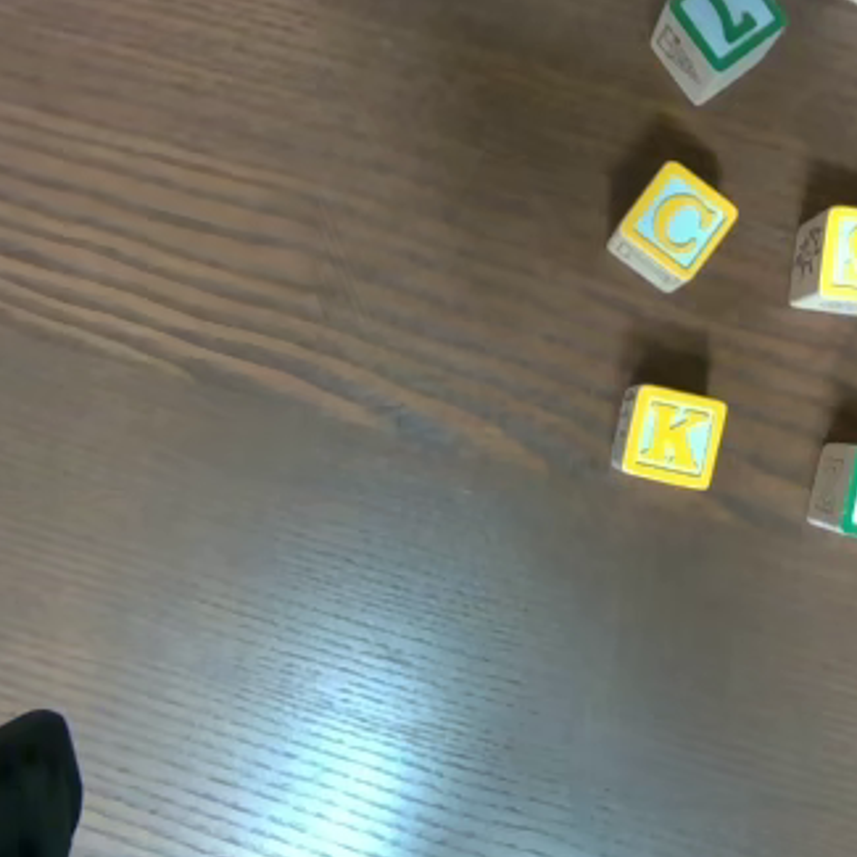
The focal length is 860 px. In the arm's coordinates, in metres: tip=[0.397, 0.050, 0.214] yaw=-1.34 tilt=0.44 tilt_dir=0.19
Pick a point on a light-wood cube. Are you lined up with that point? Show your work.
Light-wood cube: pixel (850, 270)
Where the gripper would land: (476, 540)
Offset right in the image ≈ 0.123 m
Offset up in the image ≈ 0.094 m
Image right, in the arm's axes = (cos(yaw), sin(yaw)) = (cos(-1.34), sin(-1.34)) = (0.229, -0.973)
Image up, in the arm's axes = (-sin(yaw), cos(yaw)) = (0.973, 0.229)
Move = offset right × image right + offset up × image up = 0.123 × (0.229, -0.973) + 0.094 × (0.973, 0.229) = (0.120, -0.098) m
New position = tip + move = (0.397, 0.050) + (0.120, -0.098) = (0.517, -0.048) m
Length of the move = √(0.120² + (-0.098)²) = 0.155 m
Lined up (within 0.02 m)? 0.155 ≥ 0.02, so no
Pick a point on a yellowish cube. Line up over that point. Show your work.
Yellowish cube: pixel (671, 431)
Where the gripper would land: (476, 540)
Offset right in the image ≈ 0.064 m
Offset up in the image ≈ 0.040 m
Image right, in the arm's axes = (cos(yaw), sin(yaw)) = (cos(-1.34), sin(-1.34)) = (0.229, -0.973)
Image up, in the arm's axes = (-sin(yaw), cos(yaw)) = (0.973, 0.229)
Move = offset right × image right + offset up × image up = 0.064 × (0.229, -0.973) + 0.040 × (0.973, 0.229) = (0.054, -0.053) m
New position = tip + move = (0.397, 0.050) + (0.054, -0.053) = (0.451, -0.003) m
Length of the move = √(0.054² + (-0.053)²) = 0.076 m
Already lined up (within 0.02 m)? 0.076 ≥ 0.02, so no
